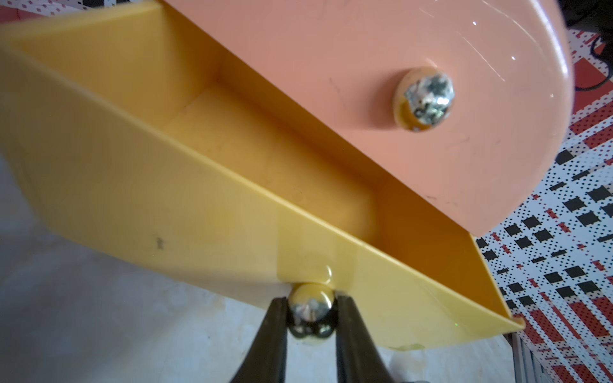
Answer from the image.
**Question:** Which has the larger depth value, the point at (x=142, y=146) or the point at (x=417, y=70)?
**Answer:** The point at (x=417, y=70).

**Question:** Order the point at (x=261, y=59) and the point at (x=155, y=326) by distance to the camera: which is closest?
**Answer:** The point at (x=261, y=59).

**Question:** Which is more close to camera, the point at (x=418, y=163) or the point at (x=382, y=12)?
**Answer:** The point at (x=382, y=12).

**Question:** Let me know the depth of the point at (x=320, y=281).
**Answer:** 86 mm.

